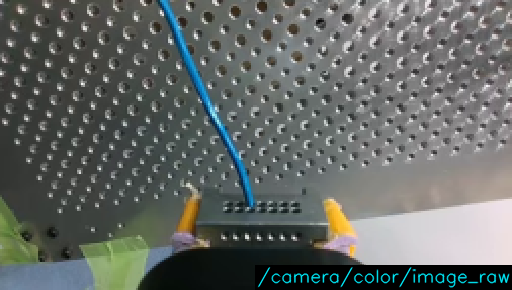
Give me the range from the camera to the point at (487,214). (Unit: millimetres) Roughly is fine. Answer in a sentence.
From the lens, the point at (487,214) is about 369 mm away.
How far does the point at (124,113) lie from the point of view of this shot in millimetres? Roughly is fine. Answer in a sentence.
The camera is separated from the point at (124,113) by 308 mm.
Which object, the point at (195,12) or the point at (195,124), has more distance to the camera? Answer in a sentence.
Checking the point at (195,12) against the point at (195,124), the farther from the camera turns out to be the point at (195,124).
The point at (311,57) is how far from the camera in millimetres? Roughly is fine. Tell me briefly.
The point at (311,57) is at a depth of 283 mm.
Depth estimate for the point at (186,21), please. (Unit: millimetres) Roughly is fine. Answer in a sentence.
The point at (186,21) lies at roughly 273 mm from the camera.
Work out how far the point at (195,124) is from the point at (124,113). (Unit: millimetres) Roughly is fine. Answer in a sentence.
distance from the point at (195,124) to the point at (124,113) is roughly 60 mm
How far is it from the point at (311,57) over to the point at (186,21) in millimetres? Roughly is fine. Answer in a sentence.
The direct distance between the point at (311,57) and the point at (186,21) works out to 99 mm.
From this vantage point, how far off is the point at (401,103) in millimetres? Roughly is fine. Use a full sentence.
The camera's distance to the point at (401,103) comes out to 304 mm.
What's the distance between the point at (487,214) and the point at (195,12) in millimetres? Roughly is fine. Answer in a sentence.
The estimated distance from the point at (195,12) to the point at (487,214) is 338 mm.
